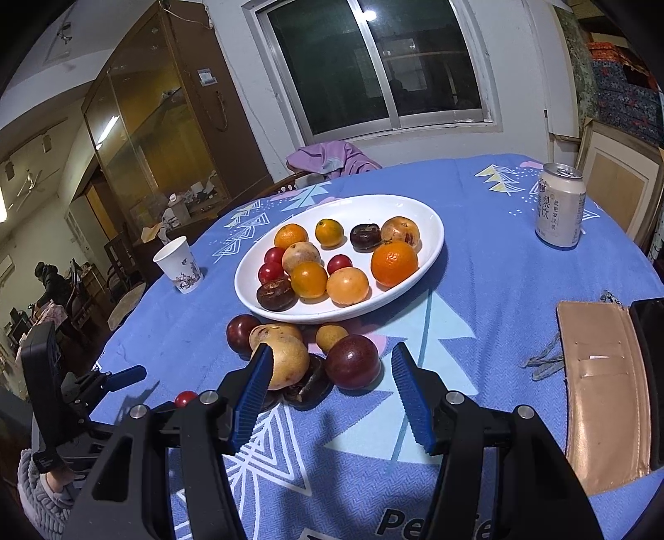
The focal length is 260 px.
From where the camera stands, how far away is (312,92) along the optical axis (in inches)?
47.36

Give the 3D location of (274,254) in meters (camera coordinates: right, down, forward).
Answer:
(-0.075, -0.037, 0.319)

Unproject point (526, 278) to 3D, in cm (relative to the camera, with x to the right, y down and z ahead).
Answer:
(19.3, -0.5, 20.4)

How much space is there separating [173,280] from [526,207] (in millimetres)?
579

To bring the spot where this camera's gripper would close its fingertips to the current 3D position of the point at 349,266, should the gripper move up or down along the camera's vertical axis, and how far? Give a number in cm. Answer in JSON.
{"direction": "up", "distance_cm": 5.4}

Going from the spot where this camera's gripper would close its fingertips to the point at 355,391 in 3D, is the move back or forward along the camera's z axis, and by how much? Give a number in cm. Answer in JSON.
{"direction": "forward", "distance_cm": 5.3}

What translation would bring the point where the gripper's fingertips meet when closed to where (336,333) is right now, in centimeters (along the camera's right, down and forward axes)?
(0.1, 0.4, 7.3)

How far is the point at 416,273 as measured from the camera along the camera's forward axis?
0.21m

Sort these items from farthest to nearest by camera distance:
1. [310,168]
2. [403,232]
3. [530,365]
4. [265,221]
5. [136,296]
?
[136,296] > [310,168] > [265,221] > [403,232] > [530,365]

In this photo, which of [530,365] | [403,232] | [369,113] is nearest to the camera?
[530,365]

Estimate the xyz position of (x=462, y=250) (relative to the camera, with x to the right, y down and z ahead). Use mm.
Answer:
(148, -38, 267)

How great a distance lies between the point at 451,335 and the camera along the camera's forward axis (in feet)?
0.63

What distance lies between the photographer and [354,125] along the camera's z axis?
4.194 feet

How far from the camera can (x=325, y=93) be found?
119.2 centimetres

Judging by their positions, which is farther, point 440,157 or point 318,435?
point 440,157

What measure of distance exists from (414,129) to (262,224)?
1066 millimetres

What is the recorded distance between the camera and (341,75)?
1.09m

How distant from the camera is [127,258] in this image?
1460 mm

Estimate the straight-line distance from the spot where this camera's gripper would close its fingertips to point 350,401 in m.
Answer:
0.07

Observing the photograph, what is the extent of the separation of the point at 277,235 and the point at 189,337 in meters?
0.18

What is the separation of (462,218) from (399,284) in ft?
0.63

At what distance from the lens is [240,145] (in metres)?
1.21

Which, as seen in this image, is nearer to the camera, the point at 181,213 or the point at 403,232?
the point at 403,232

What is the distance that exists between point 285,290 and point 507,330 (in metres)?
0.21

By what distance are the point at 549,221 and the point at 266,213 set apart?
55.9cm

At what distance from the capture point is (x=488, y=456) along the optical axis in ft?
0.35

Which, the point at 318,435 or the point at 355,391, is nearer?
the point at 318,435
